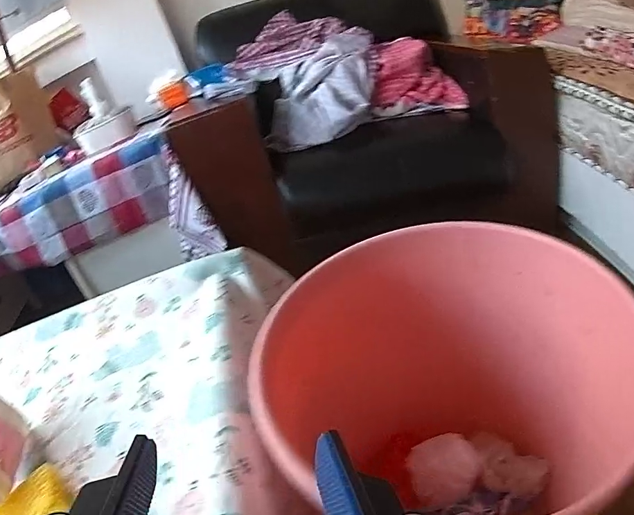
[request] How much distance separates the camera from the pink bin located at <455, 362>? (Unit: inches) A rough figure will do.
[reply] It's roughly 12 in from the lens.
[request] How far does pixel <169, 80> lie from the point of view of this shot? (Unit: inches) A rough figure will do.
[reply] Close to 46 in.
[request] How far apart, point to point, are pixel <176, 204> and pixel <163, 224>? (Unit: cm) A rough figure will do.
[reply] Just about 9 cm.
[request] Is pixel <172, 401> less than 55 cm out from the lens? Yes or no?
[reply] Yes.
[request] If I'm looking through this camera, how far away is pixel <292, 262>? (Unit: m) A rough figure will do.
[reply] Somewhere near 0.99 m.
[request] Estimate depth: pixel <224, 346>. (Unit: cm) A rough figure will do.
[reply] Close to 28 cm.
